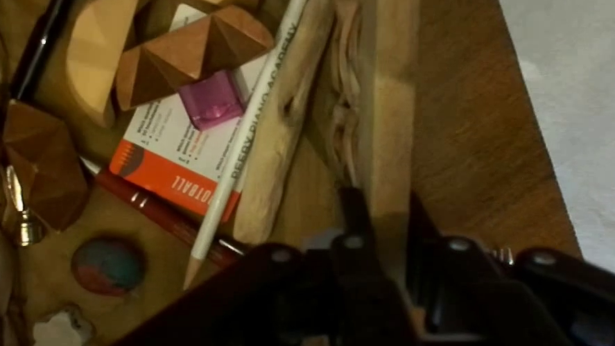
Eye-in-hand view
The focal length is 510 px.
the depth at the driftwood stick at [288, 118]? Answer in a sentence.
It's roughly 21.4 centimeters from the lens.
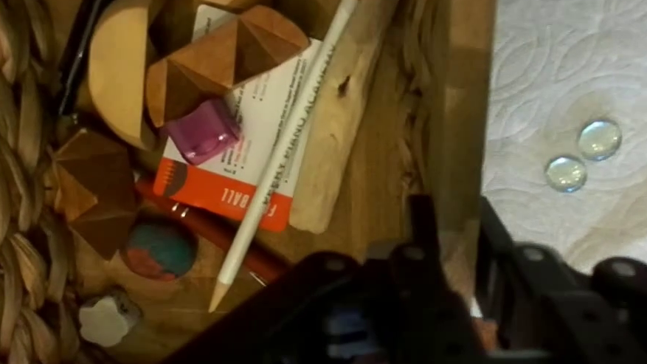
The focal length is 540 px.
the depth at the white pencil at [288, 135]? Answer in a sentence.
It's roughly 23.4 centimeters from the lens.
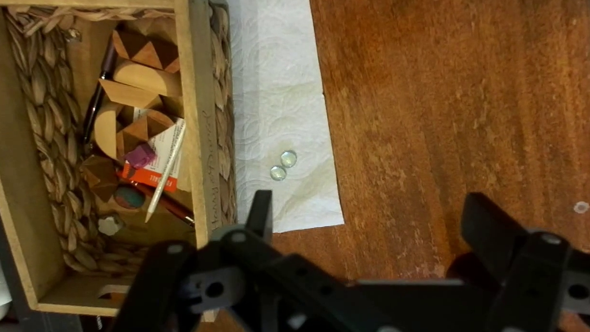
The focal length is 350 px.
the depth at the brown box at [196, 111]? Answer in a sentence.
It's roughly 27.8 centimeters from the lens.
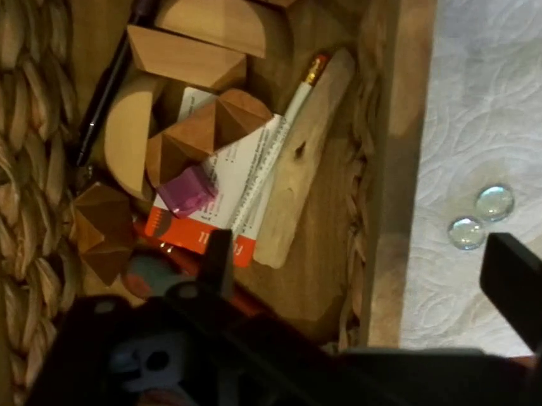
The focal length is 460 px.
the depth at the little purple cube at [187, 190]? Answer in a sentence.
It's roughly 25.1 centimeters from the lens.
